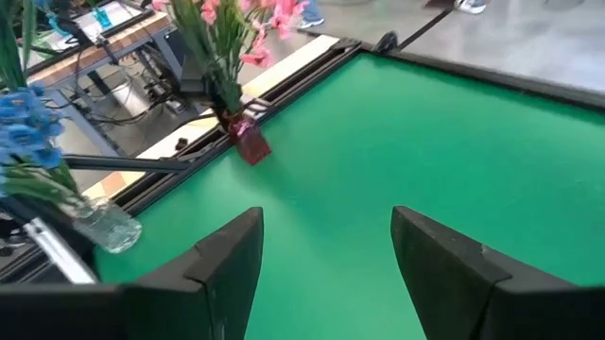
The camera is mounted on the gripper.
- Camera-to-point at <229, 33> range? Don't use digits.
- thirty-nine centimetres
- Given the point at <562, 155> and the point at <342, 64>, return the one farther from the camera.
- the point at <342, 64>
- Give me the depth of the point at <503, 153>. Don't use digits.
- forty-five centimetres
